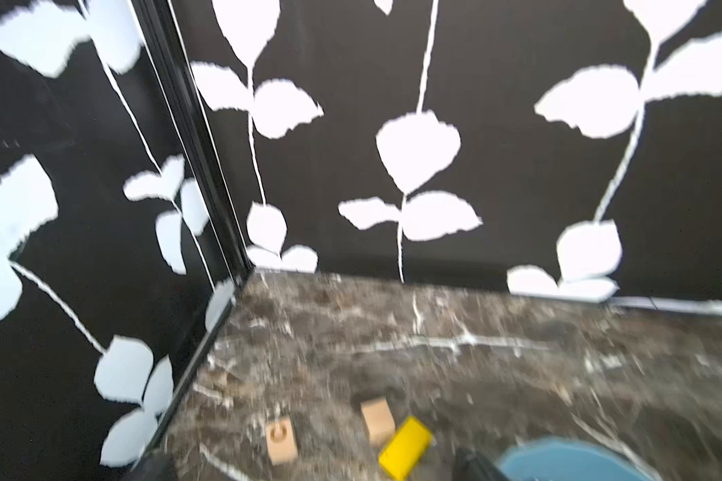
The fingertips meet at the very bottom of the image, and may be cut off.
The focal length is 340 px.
Prompt: Am I, at my fingertips, closer than 50 centimetres to the yellow block at x=404, y=448?
Response: yep

